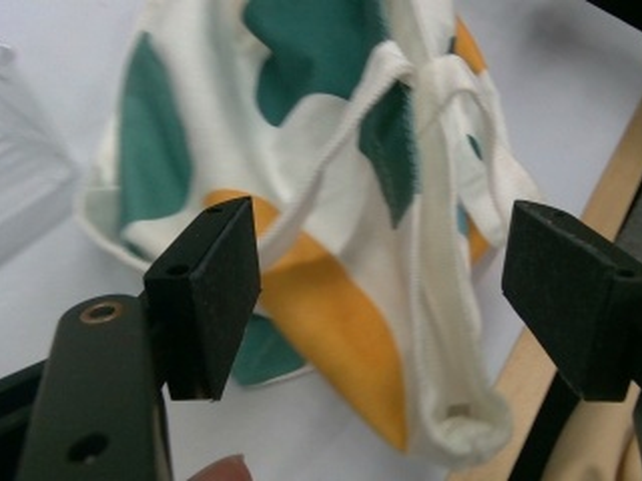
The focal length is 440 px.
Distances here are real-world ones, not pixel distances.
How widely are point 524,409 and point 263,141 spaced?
20.9 cm

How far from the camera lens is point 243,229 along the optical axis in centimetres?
10.0

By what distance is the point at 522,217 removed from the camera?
0.323ft

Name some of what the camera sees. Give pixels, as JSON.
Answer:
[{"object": "bag", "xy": [330, 129]}]

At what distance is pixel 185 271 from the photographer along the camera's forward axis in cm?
7.8

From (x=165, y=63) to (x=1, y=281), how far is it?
13.6 centimetres

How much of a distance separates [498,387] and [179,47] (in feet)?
0.805

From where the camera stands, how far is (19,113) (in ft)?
0.867

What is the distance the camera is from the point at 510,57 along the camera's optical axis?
0.365m

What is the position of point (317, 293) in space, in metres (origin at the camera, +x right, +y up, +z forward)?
(-0.001, -0.021, 0.174)

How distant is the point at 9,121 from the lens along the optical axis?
0.270 m

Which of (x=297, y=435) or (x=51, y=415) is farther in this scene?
(x=297, y=435)

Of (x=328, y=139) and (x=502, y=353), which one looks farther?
(x=502, y=353)

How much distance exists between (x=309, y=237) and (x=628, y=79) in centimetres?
36.3

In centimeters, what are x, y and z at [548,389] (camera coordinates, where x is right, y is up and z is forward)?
(13.5, -8.9, 24.8)

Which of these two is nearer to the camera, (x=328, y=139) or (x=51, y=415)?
(x=51, y=415)

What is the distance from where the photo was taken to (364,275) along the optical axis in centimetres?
19.0

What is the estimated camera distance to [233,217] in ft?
0.314
